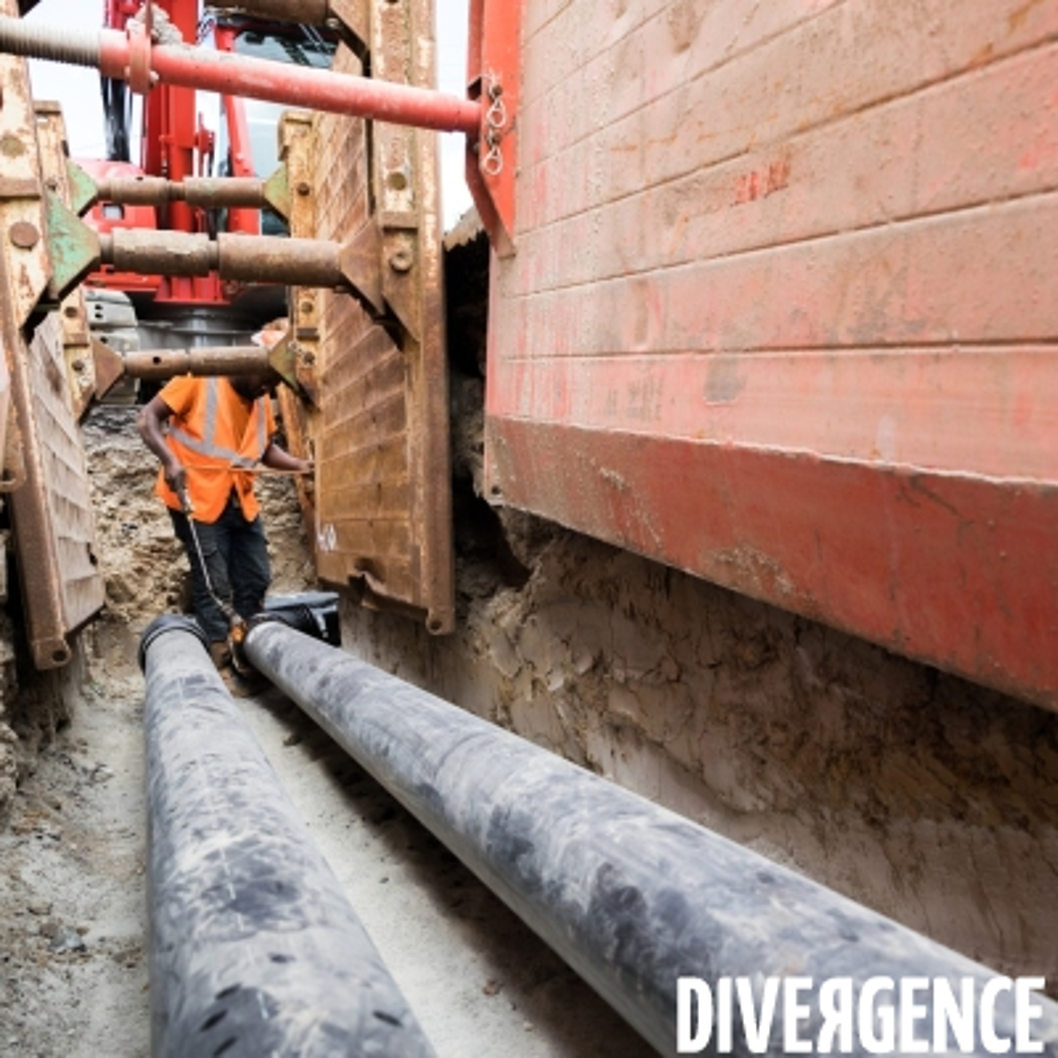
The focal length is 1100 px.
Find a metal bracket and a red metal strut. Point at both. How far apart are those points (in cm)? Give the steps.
Metal bracket: at (67, 247), depth ~ 380.6 cm
Red metal strut: at (239, 75), depth ~ 309.1 cm
Offset across the image ~ 86.2 cm
Depth offset = 380.6 - 309.1 = 71.5 cm
Total distance = sqrt(offset across the image**2 + depth offset**2) = sqrt(86.2**2 + 71.5**2) = 112.0 cm
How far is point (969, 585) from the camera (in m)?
2.022
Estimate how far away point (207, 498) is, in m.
5.685
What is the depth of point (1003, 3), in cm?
193.3
